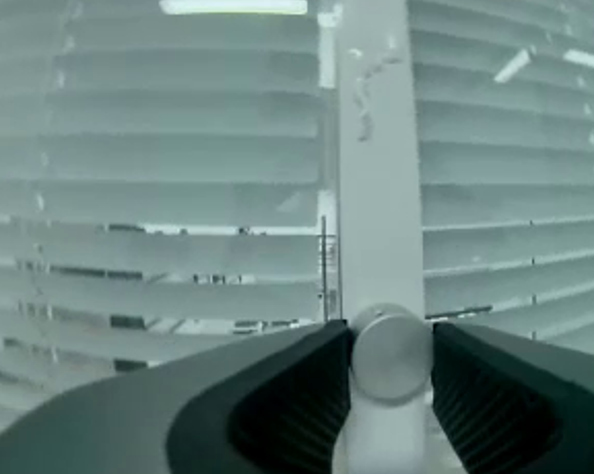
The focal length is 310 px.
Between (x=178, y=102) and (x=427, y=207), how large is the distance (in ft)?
0.469

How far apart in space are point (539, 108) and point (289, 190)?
176mm

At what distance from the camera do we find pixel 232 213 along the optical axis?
6.06 inches

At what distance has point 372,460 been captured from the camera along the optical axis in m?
0.119

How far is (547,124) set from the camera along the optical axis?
155 millimetres

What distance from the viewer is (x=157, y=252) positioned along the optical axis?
155 millimetres

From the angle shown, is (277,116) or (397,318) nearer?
(397,318)

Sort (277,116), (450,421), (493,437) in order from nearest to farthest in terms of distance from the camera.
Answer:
(493,437) → (450,421) → (277,116)

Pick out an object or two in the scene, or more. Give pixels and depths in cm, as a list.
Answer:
- white round blind wand (390, 365): 10.7 cm

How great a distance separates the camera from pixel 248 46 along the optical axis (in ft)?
0.494

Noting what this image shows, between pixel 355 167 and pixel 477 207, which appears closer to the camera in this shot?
pixel 355 167

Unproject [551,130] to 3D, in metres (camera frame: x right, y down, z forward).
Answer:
(0.170, -0.068, 0.155)

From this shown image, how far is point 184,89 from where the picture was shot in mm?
152

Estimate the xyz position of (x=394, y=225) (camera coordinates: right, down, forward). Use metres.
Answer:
(0.036, -0.004, 0.113)

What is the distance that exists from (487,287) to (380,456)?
0.350 ft

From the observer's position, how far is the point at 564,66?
0.502 feet

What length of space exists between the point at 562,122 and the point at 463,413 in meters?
0.202

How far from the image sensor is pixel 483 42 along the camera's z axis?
0.507ft
